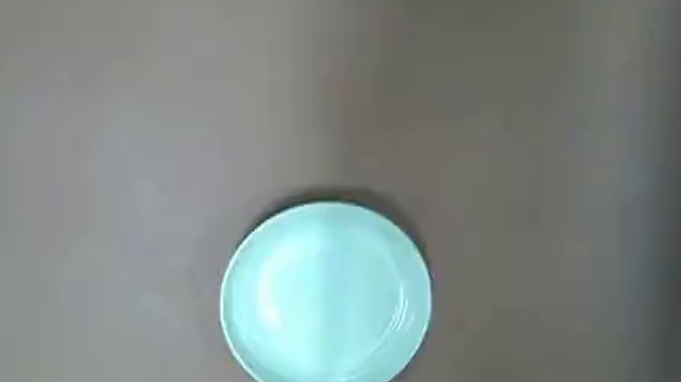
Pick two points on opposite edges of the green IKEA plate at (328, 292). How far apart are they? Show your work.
Physical size ≈ 20.0 cm
Opposite edges: (221, 302), (430, 302)
Apparent size = 430 - 221 = 209 px
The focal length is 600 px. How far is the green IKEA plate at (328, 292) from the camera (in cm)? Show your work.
Distance = focal length * physical size / apparent size = 600 * 20.0 / 209 = 57.4 cm
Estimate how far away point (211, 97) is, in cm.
54.8
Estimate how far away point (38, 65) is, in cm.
53.7
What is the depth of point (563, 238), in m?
0.582
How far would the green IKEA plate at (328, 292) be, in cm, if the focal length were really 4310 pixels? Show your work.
Distance = focal length * physical size / apparent size = 4310 * 20.0 / 209 = 412.4 cm
